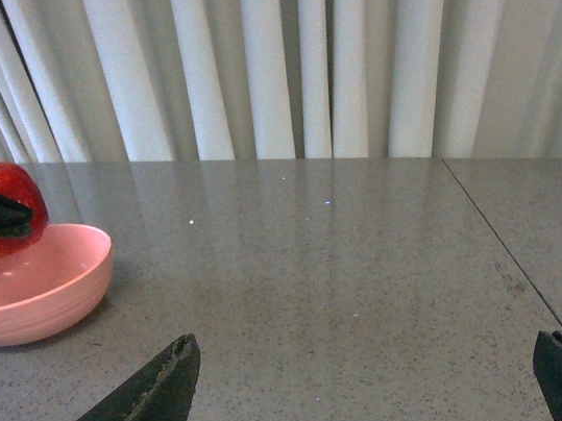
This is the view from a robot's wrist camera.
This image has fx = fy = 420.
<question>How far to the side of the end effector does the apple located at (x=8, y=179) lie?</question>
<answer>0.216 m to the left</answer>
<question>How far to the side of the end effector does the bowl located at (x=71, y=266) lie?</question>
<answer>0.244 m to the left</answer>
<question>What forward distance along the tool axis separates the fingertips from the apple located at (x=8, y=179)?</question>
<answer>0.183 m</answer>
